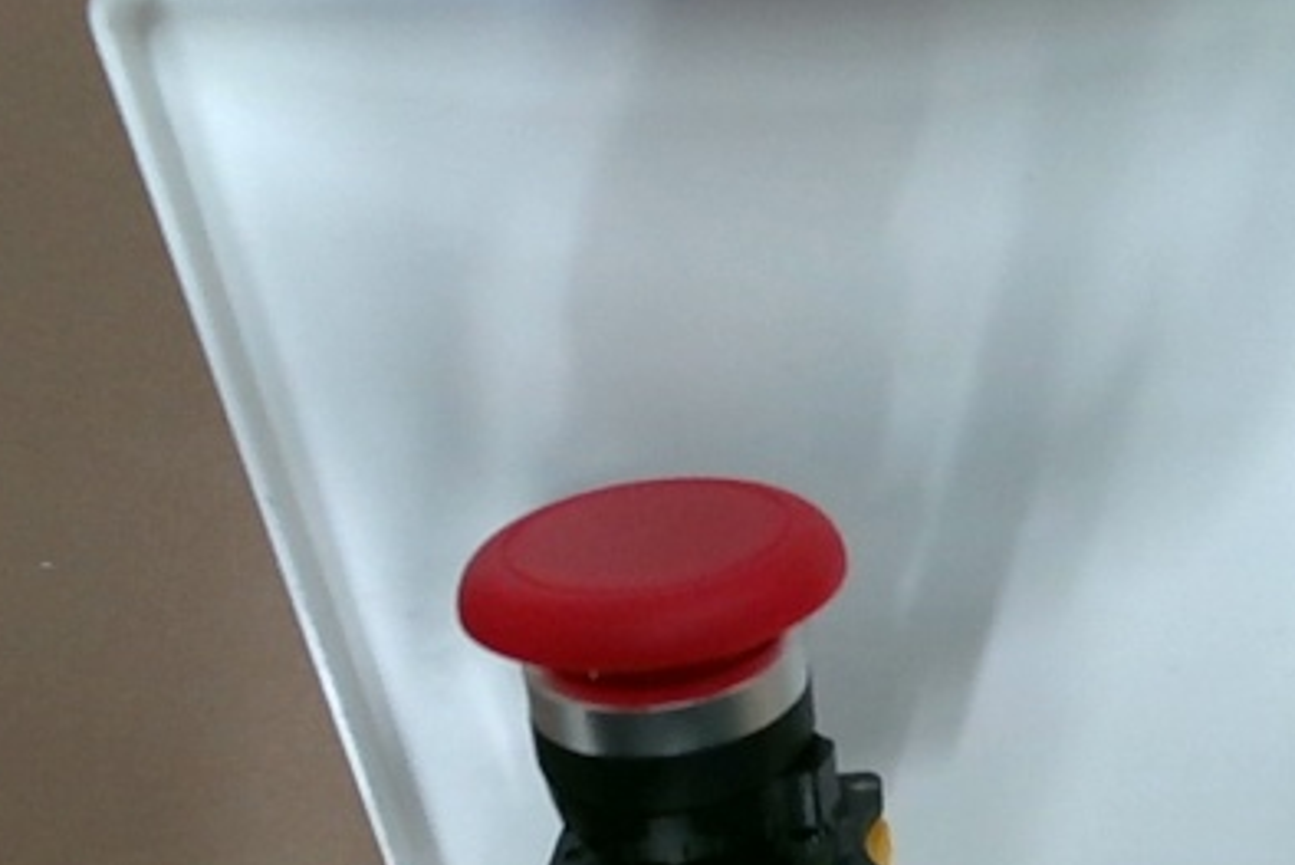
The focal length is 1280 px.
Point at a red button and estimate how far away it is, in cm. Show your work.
Position in the image: (672, 583)
Edges: (461, 588), (836, 588)
Size in the image = 836 − 461 = 375 px
Physical size ≈ 3.7 cm
Depth = focal length × physical size ÷ size in the image = 1280 × 3.7 ÷ 375 = 12.6 cm
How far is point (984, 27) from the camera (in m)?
0.206
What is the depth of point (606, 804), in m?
0.127
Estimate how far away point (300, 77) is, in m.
0.224
